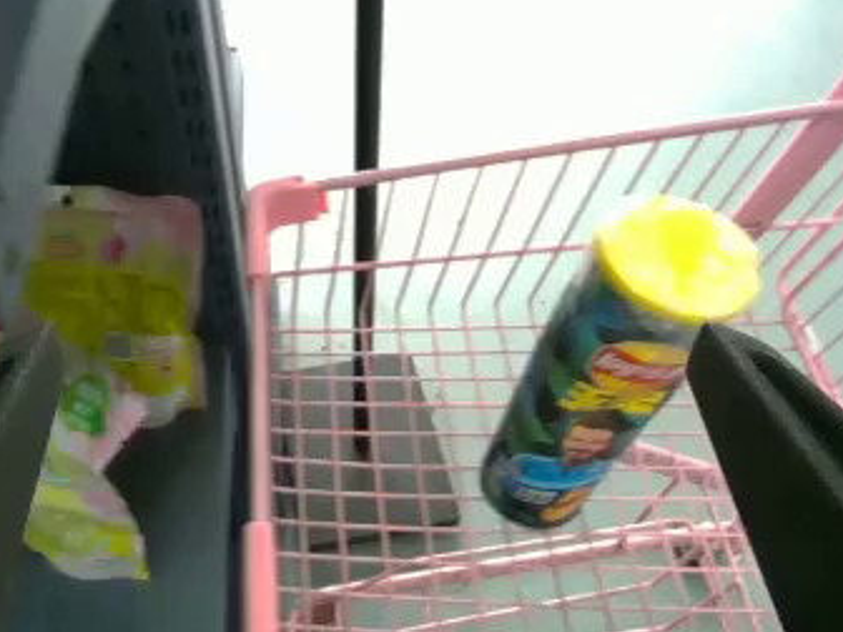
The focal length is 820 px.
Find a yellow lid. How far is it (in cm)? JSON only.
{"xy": [678, 257], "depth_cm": 31.4}
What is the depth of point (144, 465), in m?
0.573
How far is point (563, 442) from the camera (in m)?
0.390
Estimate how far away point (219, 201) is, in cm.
53.8
